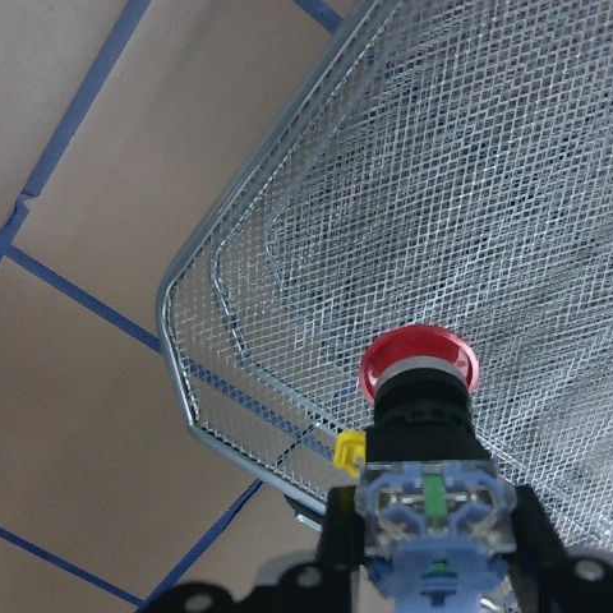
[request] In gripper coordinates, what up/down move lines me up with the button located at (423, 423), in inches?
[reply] 0.9in up
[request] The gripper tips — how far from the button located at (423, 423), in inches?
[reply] around 1.0in
